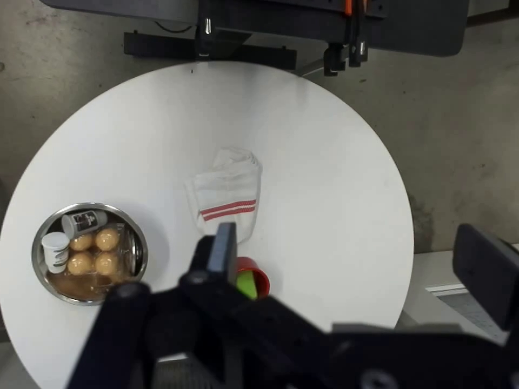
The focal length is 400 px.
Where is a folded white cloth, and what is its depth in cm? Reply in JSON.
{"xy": [227, 188], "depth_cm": 85.2}
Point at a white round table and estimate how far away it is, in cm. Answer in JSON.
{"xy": [327, 188], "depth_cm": 89.9}
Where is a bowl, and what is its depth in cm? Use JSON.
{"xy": [141, 243], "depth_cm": 76.6}
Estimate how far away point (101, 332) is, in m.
0.09
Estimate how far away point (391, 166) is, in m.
0.91
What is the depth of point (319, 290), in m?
0.95
